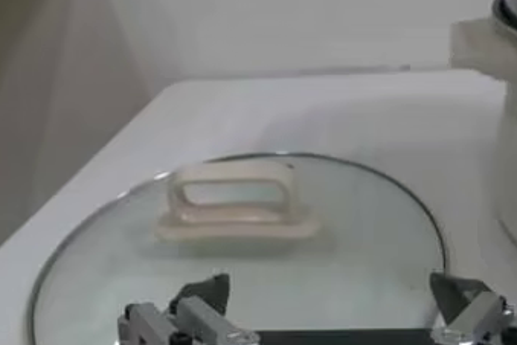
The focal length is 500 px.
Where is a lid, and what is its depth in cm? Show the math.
Location: (156, 243)
Endpoints: (29, 314), (432, 216)
Apparent span = √((432 - 29)² + (314 - 216)²) = 415 px
True span ≈ 28.5 cm
Depth = focal length · true span / apparent span = 500 · 28.5 / 415 = 34.3 cm
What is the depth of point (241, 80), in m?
0.689
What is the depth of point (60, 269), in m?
0.360
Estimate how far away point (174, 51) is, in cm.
69.7
